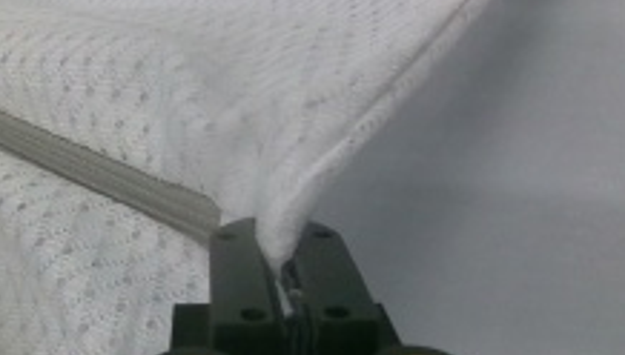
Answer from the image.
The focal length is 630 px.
If you measured from the camera, would pixel (x=236, y=293) or pixel (x=445, y=233) be closer? Format: JSON
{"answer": "pixel (x=236, y=293)"}

If you measured straight from pixel (x=276, y=90) to pixel (x=147, y=316) with a ruler, what would you get in inches? Format: JSON
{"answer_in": 2.6}

Which one is more in the foreground, pixel (x=405, y=87) or pixel (x=147, y=316)? Format: JSON
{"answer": "pixel (x=405, y=87)"}

